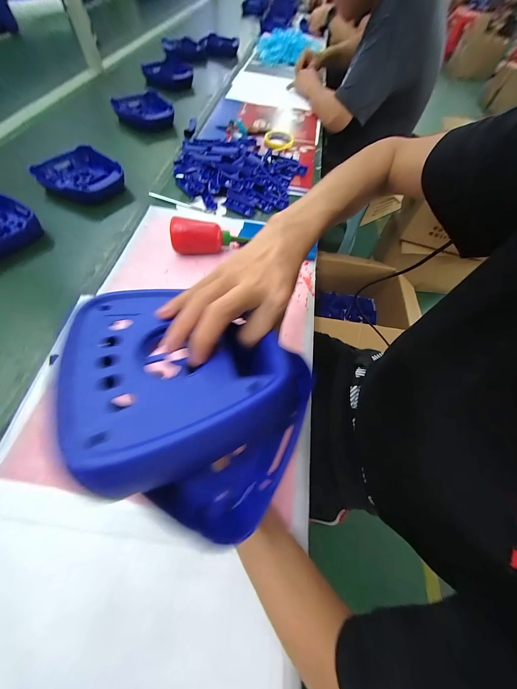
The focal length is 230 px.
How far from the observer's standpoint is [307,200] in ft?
0.830

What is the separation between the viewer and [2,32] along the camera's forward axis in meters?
1.050

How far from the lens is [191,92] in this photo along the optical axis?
0.910m

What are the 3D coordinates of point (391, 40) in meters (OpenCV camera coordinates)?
(0.382, -0.871, 0.658)

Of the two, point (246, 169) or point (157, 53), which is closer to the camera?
point (246, 169)

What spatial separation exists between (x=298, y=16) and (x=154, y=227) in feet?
6.888

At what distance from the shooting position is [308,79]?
889mm

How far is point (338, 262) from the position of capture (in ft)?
3.769

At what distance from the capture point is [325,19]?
135.4cm

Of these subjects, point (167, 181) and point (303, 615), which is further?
point (167, 181)

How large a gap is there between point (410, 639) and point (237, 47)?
6.270 feet

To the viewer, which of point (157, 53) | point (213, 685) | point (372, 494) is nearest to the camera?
point (213, 685)

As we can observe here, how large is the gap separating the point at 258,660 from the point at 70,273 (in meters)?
0.722

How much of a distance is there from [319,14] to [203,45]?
2.605 feet

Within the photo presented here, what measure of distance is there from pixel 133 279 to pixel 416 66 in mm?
1098

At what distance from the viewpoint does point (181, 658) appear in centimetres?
30.2

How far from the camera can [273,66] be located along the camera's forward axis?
3.443ft

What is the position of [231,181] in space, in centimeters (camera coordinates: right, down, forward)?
(-6.6, -39.9, 56.3)

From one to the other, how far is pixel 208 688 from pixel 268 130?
4.028ft

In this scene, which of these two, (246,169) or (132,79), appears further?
(132,79)

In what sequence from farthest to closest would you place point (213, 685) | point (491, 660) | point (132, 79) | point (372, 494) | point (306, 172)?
point (132, 79) → point (306, 172) → point (372, 494) → point (213, 685) → point (491, 660)

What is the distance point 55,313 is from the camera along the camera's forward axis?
430 millimetres

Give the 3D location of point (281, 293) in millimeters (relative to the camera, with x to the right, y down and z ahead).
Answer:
(19, -43, 192)
